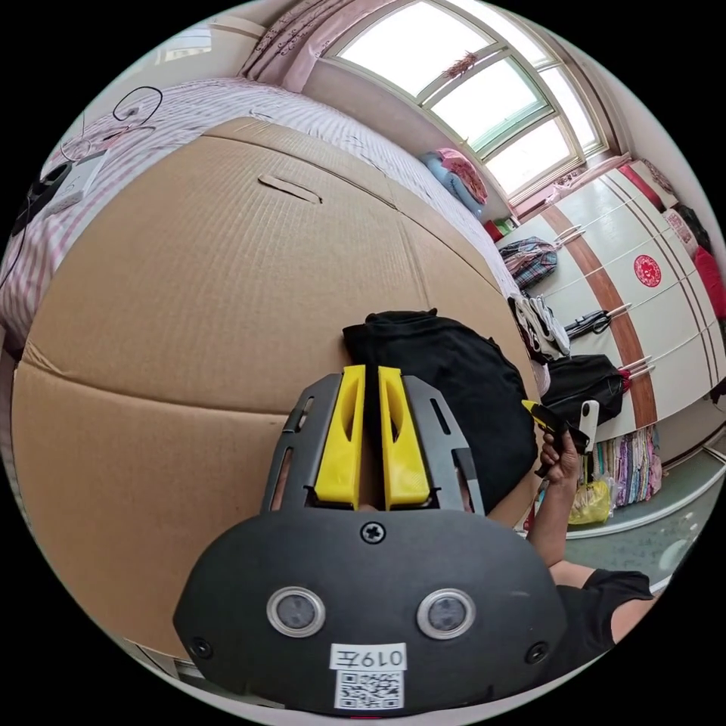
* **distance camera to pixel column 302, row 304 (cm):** 25
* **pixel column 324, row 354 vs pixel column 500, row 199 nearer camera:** pixel column 324, row 354
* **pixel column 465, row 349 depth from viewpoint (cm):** 42
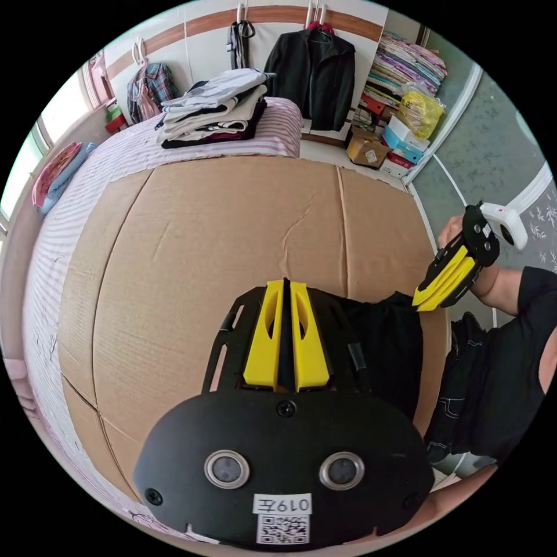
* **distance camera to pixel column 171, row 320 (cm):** 27
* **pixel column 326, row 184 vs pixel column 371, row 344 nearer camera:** pixel column 371, row 344
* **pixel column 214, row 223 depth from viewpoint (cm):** 33
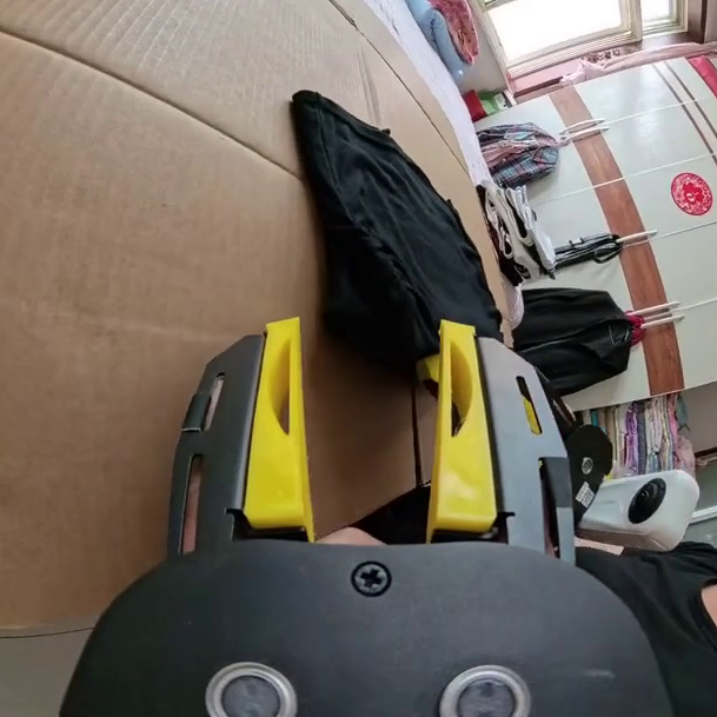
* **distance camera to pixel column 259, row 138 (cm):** 24
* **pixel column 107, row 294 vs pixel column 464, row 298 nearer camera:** pixel column 107, row 294
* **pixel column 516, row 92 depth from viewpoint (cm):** 270
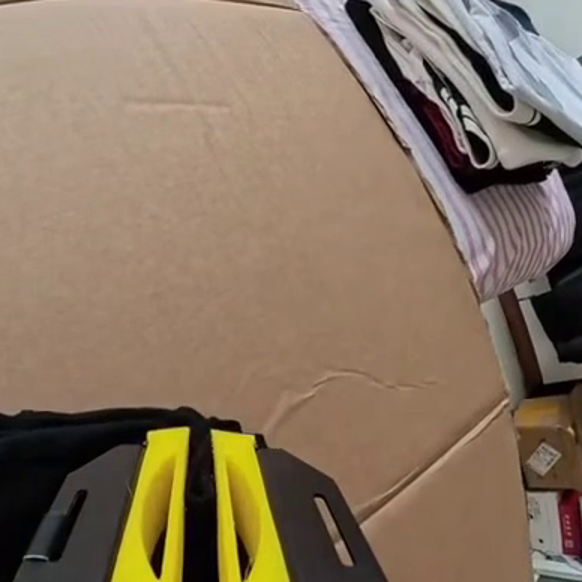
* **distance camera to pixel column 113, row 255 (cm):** 29
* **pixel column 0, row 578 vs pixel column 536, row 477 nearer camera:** pixel column 0, row 578
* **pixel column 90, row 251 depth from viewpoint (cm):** 28
